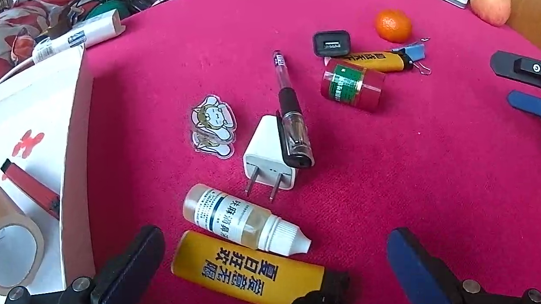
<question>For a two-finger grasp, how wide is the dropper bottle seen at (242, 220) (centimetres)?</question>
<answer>1.9 centimetres</answer>
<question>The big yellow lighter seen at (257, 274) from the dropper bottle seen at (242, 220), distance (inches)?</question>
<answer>1.0 inches</answer>
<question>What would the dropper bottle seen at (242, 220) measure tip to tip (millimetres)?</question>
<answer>60 millimetres</answer>
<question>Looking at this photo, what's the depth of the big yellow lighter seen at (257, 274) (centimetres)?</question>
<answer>10.4 centimetres</answer>
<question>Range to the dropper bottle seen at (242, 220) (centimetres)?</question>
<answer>11.2 centimetres</answer>
